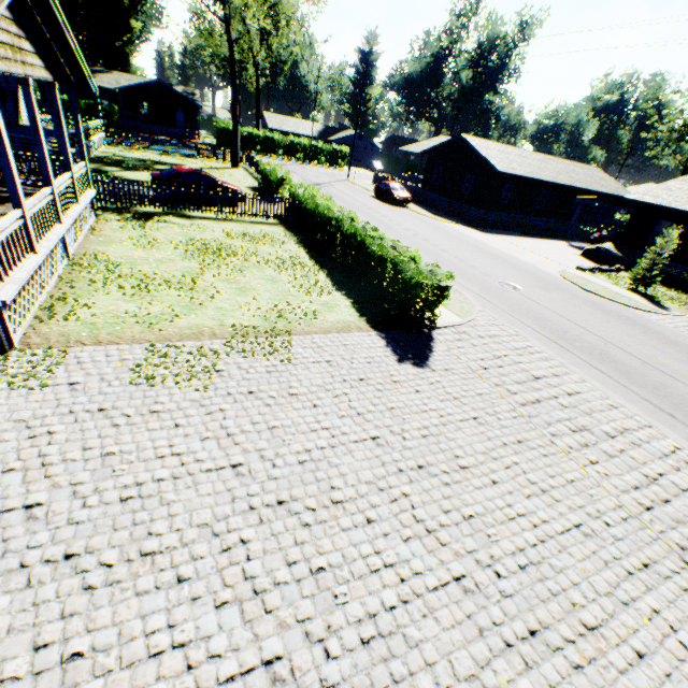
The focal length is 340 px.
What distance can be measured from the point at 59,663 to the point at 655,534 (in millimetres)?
8235

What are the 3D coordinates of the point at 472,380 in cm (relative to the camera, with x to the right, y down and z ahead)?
(328, 92, 878)

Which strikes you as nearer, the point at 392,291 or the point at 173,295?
the point at 173,295

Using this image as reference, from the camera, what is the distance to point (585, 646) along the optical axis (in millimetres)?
4148

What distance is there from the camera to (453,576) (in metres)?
4.57

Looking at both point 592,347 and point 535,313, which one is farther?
point 535,313

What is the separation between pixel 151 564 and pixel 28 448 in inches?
108

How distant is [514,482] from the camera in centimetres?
614

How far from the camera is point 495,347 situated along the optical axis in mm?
10430

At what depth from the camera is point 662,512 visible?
6.13 m

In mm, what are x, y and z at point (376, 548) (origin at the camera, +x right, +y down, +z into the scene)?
(448, 2798, 4699)

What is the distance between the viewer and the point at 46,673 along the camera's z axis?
318cm

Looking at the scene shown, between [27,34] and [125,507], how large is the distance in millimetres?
11280

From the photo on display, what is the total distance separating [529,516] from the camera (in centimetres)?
558

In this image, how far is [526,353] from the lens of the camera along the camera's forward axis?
1054cm

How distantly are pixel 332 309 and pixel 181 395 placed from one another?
18.2 ft

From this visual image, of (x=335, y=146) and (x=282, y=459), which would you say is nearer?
(x=282, y=459)

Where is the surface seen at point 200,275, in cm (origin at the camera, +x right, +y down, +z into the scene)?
(-468, -223, 1123)

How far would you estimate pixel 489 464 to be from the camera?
6.39m

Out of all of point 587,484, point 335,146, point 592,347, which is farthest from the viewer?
point 335,146

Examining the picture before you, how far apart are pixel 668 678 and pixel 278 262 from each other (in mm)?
13310

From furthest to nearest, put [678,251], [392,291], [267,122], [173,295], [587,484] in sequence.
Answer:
[267,122], [678,251], [392,291], [173,295], [587,484]

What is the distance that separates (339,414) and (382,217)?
21982 mm
